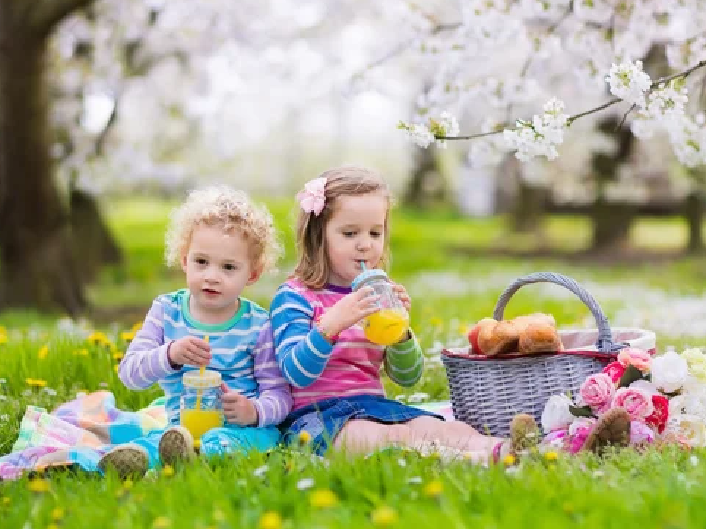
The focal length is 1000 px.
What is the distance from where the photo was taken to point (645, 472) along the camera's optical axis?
296 centimetres

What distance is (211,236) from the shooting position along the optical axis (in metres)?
3.69

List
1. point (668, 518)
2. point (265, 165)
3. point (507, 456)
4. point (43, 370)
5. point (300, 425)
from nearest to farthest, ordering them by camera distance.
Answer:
1. point (668, 518)
2. point (507, 456)
3. point (300, 425)
4. point (43, 370)
5. point (265, 165)

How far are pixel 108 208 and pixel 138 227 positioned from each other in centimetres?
469

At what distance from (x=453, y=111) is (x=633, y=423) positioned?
7.34 feet

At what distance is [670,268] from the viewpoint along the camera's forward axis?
47.4ft

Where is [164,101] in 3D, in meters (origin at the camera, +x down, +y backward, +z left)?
(-2.18, -13.26, 2.52)

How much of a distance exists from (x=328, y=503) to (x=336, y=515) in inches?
5.3

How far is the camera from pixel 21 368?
15.8ft

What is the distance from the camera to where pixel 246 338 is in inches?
151

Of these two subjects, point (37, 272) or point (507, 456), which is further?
point (37, 272)

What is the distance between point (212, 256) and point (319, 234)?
1.56 ft

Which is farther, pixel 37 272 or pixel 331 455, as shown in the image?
pixel 37 272

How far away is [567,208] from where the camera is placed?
20795 mm

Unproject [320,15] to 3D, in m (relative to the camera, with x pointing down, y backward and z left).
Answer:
(-3.60, -14.35, 0.46)

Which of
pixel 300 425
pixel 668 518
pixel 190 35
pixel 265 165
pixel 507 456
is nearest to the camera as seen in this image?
pixel 668 518

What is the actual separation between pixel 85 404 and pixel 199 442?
1020 millimetres

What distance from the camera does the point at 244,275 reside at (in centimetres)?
378

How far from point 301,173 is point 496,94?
3225 centimetres

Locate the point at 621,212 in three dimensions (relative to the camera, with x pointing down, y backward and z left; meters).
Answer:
(-0.89, -17.19, -4.60)

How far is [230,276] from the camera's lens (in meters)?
3.73

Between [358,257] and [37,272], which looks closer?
[358,257]

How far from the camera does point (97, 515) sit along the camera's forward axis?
250cm
